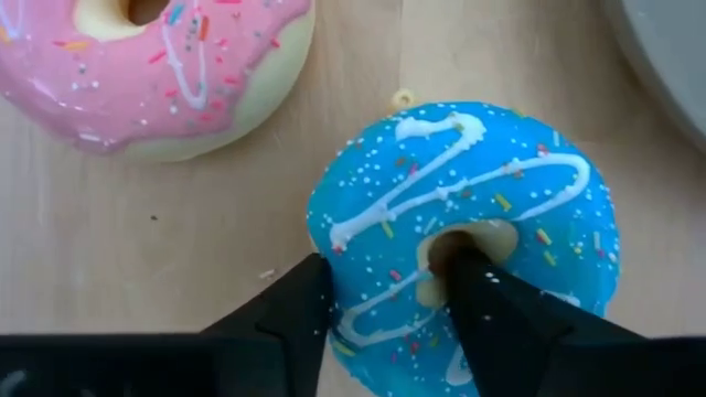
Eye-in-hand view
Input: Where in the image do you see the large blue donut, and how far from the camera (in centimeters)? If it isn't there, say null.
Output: (463,232), 8.8 cm
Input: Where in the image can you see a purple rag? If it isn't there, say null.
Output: null
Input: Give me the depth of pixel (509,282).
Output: Somewhere near 7.7 cm.
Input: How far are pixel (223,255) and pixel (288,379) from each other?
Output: About 5.1 cm.
